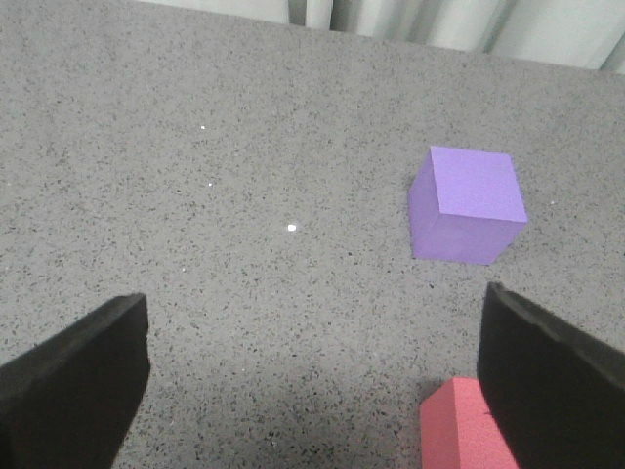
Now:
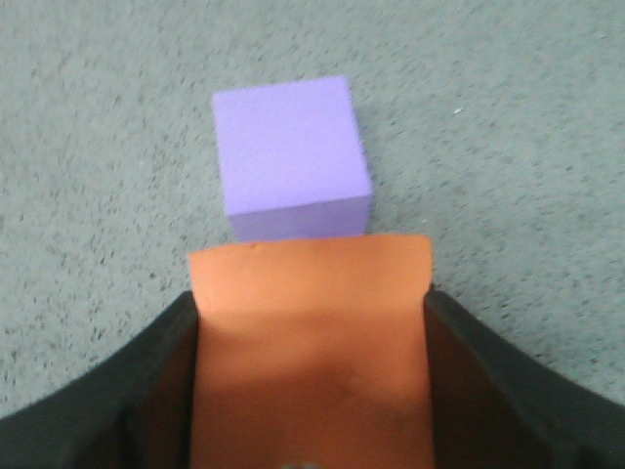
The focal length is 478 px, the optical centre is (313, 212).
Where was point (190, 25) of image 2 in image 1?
[378, 110]
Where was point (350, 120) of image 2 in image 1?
[513, 180]
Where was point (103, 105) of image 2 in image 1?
[319, 143]
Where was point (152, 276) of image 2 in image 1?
[349, 254]
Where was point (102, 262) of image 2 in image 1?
[316, 237]
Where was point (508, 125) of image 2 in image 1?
[585, 219]
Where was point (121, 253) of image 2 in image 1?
[329, 234]
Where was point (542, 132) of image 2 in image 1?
[607, 229]
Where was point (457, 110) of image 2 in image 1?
[553, 202]
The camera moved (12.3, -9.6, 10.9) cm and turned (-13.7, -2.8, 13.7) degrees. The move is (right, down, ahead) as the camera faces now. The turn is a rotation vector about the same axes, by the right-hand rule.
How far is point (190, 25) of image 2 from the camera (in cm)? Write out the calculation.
Same point in image 1: (378, 110)
Lens distortion: small
With the camera's turn undone = (378, 110) rotated by (13.7, 2.8, -13.7) degrees = (366, -36)
Shift in x = 366 - 190 = 176 px
Pixels from centre = 366 - 313 = 53 px
Depth = (focal length · move right - pixels from centre · move ahead) / shift = (478 · 12.3 - 53 · 10.9) / 176 = (5879.4 - 577.7) / 176 = 5301.7 / 176 = 30.1 cm
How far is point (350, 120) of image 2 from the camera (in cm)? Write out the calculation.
Same point in image 1: (513, 180)
Lens distortion: small
With the camera's turn undone = (513, 180) rotated by (13.7, 2.8, -13.7) degrees = (525, 5)
Shift in x = 525 - 350 = 175 px
Pixels from centre = 525 - 313 = 212 px
Depth = (focal length · move right - pixels from centre · move ahead) / shift = (478 · 12.3 - 212 · 10.9) / 175 = (5879.4 - 2310.8) / 175 = 3568.6 / 175 = 20.4 cm
